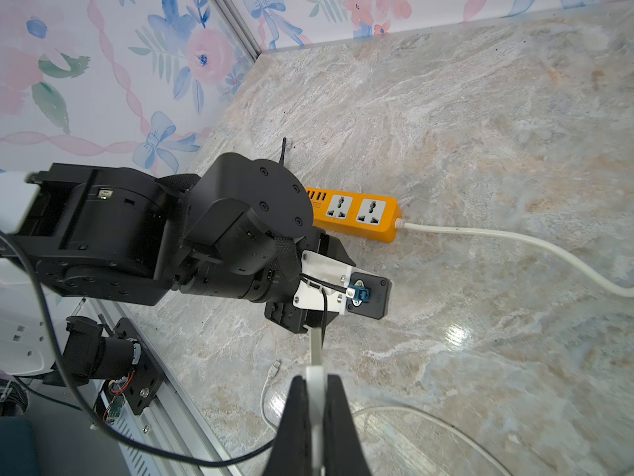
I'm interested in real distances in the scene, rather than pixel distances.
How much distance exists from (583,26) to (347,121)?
0.34 m

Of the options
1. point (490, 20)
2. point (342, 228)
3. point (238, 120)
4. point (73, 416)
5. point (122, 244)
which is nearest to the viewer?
point (122, 244)

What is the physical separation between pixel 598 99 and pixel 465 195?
6.94 inches

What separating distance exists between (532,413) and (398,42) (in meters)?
0.57

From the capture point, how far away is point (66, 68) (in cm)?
54.5

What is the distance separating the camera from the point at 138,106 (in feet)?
2.14

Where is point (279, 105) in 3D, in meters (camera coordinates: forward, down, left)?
(0.620, -0.287, 0.086)

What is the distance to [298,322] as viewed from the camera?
263 millimetres

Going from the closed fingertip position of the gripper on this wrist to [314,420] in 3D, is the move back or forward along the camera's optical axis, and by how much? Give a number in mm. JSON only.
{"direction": "back", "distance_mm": 18}

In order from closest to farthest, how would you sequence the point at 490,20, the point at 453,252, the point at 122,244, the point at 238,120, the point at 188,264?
the point at 122,244
the point at 188,264
the point at 453,252
the point at 490,20
the point at 238,120

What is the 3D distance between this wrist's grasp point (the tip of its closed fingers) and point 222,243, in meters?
0.11

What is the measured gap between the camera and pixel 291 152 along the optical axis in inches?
20.91

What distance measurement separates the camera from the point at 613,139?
28.7 centimetres

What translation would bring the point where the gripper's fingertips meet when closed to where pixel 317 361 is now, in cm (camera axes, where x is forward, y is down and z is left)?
(-0.5, -1.2, 0.1)

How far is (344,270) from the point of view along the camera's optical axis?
0.24m

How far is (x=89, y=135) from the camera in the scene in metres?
0.60

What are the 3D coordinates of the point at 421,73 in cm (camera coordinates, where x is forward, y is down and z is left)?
(45.5, -26.3, -17.9)

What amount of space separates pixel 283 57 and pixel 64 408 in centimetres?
88.3

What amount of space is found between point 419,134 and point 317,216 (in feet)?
0.65

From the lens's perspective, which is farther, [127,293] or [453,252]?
[453,252]

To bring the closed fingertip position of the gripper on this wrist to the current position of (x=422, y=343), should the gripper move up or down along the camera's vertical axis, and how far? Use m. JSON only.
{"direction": "down", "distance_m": 0.059}

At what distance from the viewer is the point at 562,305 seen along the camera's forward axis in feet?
0.83

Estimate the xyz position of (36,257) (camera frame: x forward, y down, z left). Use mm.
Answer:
(145, 10, 151)

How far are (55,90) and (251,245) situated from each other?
26.53 inches

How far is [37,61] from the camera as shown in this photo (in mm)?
514

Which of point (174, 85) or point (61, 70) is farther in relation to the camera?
point (174, 85)

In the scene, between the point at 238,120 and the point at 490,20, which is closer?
the point at 490,20
